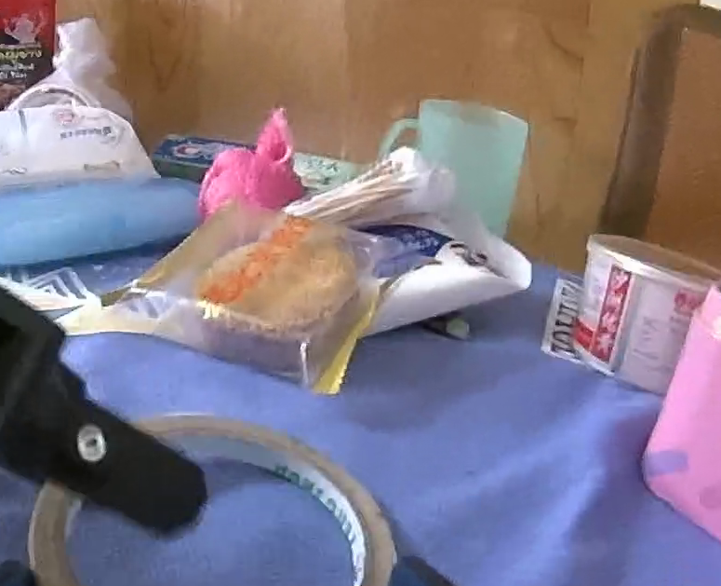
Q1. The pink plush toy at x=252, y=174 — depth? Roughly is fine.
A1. 14 in.

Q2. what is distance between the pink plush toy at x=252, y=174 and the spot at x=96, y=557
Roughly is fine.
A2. 9 in.

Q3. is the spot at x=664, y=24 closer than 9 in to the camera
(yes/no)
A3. No.

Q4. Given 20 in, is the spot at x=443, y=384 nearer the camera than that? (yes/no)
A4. Yes.

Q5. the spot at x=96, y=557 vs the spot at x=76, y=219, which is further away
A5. The spot at x=76, y=219.

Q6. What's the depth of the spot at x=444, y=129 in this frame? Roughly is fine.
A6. 19 in.

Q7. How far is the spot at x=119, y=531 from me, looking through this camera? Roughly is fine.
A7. 6 in.

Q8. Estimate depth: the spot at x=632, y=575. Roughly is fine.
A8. 7 in.

